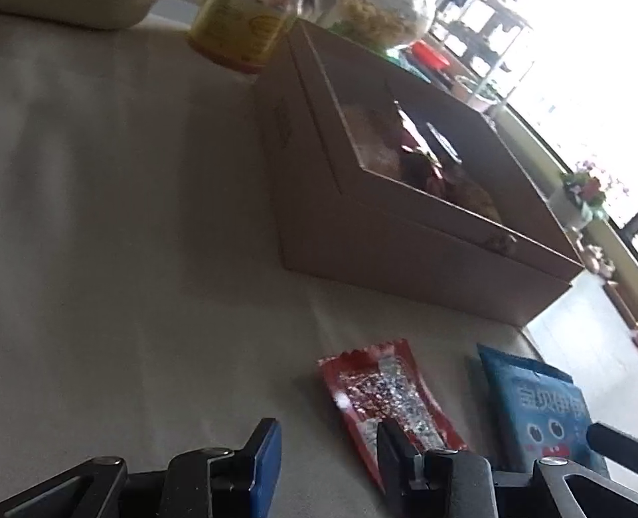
Prompt: Distance of the spot at pixel (259,494) from the lens? Answer in centimetres. Leave out the unit.
Response: 9.2

Prompt: Next, the distance between the spot at pixel (181,473) and the spot at pixel (259,494). Answer in centimetres. Leave out the unit.
Response: 1.8

Prompt: Depth to the spot at pixel (542,152), please. Answer in centimetres. Leave out the unit.
Response: 283.1

Prompt: Looking at this photo, what's the depth of the spot at pixel (540,280)? Answer in centimetres. Leave out the unit.
Response: 29.5

